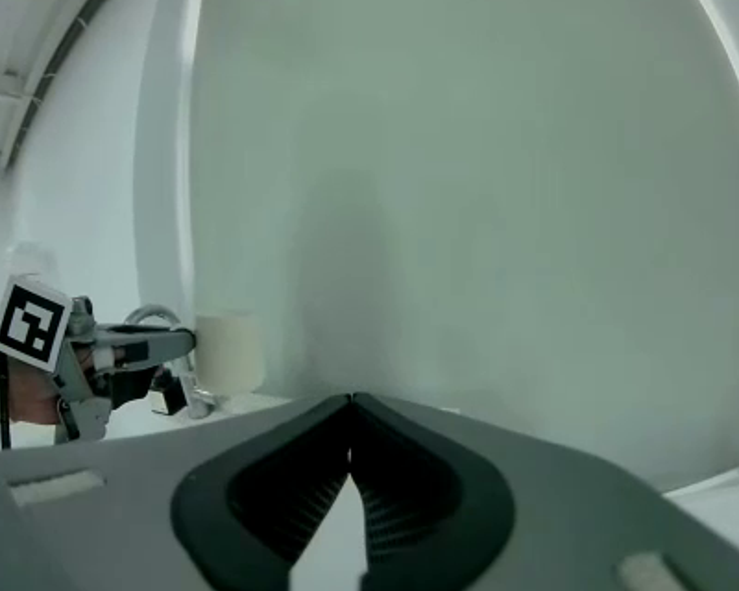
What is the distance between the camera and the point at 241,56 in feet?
2.01

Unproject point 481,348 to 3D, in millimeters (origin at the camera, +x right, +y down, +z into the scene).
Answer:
(213, 103, 517)

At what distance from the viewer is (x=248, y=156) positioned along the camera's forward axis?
25.25 inches

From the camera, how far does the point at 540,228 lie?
45.2 centimetres

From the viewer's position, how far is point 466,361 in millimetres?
530

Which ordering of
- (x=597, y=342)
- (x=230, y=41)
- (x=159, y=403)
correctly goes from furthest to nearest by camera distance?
(x=230, y=41) > (x=159, y=403) > (x=597, y=342)

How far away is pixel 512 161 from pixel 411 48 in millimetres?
338

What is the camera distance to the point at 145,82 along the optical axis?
0.58 m

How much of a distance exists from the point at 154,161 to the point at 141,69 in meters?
0.34

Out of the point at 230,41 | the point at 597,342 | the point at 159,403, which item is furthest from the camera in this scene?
the point at 230,41

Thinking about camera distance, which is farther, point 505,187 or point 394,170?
point 394,170

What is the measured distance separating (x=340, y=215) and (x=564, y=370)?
1.783ft

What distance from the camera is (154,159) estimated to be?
661mm

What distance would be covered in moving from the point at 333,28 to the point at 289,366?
0.87 metres

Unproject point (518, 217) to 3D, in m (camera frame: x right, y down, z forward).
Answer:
(0.272, -0.138, 0.463)

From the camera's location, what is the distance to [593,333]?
0.44 meters

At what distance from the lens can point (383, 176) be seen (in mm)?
535

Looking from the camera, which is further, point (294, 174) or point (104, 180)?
point (104, 180)

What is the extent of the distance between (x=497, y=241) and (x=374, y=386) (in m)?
0.39

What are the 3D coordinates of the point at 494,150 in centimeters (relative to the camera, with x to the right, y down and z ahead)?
(23.7, -26.7, 45.8)

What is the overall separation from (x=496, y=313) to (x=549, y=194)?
238 mm

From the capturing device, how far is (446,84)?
46.4 centimetres

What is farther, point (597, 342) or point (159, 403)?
point (159, 403)
